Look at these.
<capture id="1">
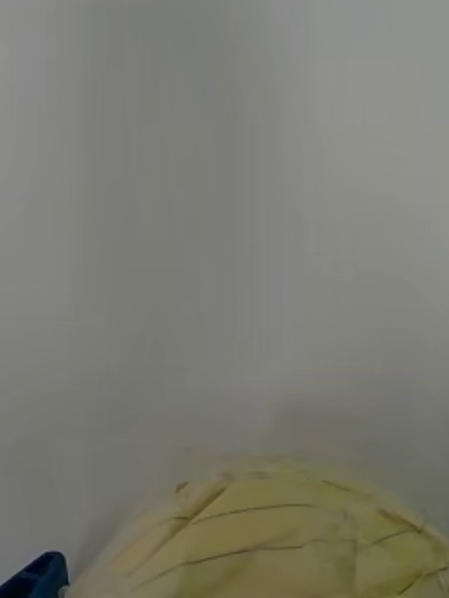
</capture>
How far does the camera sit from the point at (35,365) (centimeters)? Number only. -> 15.8
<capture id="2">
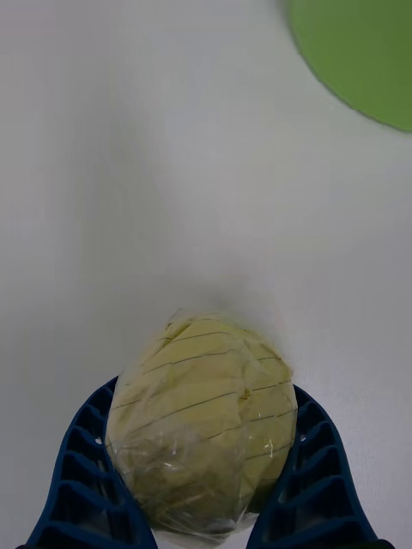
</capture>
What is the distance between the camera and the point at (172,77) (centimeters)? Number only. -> 17.8
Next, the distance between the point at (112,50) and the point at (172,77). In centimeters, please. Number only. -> 3.7
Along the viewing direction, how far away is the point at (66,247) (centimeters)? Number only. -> 16.7
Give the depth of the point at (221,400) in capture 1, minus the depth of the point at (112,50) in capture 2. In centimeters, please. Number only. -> -2.8
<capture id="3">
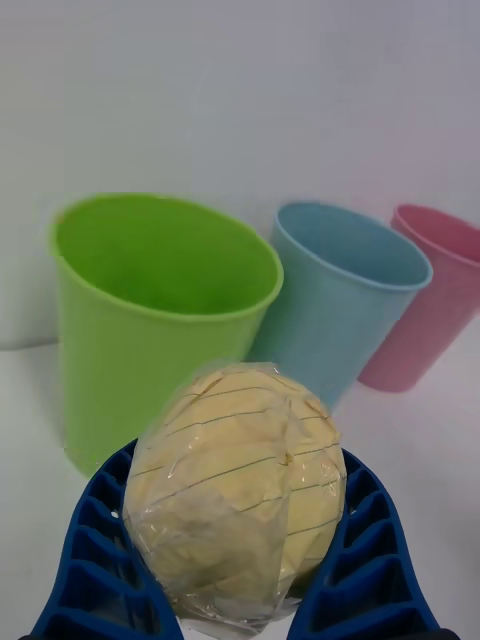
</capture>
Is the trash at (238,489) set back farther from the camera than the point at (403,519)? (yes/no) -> No
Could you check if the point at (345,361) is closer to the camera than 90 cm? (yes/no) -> Yes
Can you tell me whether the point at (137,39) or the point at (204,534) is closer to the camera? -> point at (204,534)
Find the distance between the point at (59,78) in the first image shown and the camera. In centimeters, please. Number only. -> 17.2
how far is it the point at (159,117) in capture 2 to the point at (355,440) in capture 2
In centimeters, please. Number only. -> 18.1
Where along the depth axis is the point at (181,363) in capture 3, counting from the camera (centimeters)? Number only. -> 25.6
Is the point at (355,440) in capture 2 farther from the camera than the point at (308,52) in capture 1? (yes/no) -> No
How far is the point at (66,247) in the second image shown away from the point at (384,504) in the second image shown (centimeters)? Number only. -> 18.3
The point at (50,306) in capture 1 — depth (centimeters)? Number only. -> 16.1
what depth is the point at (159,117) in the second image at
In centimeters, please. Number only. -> 17.5
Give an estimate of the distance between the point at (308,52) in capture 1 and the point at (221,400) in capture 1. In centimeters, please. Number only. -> 8.1
